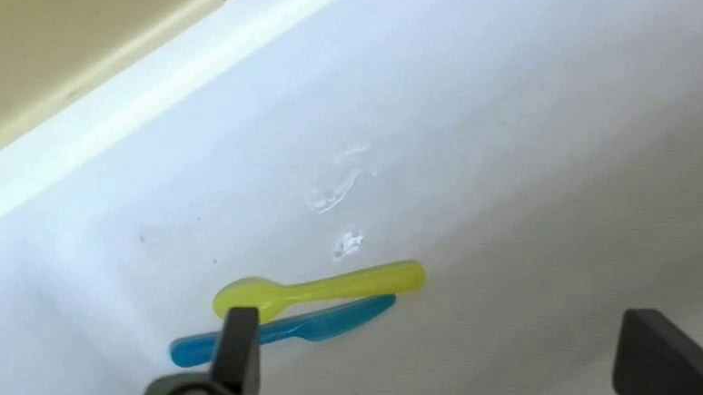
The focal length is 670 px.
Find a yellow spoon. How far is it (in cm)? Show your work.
Location: (399, 277)
Edges: (212, 305), (424, 282)
Apparent size = √((424 - 212)² + (305 - 282)²) = 213 px
True size ≈ 15.9 cm
Depth = focal length · true size / apparent size = 670 · 15.9 / 213 = 50.0 cm
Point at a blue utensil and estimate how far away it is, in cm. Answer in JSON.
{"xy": [330, 322], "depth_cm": 50.6}
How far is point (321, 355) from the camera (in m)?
0.520
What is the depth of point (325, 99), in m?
0.435
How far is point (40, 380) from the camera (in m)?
0.375
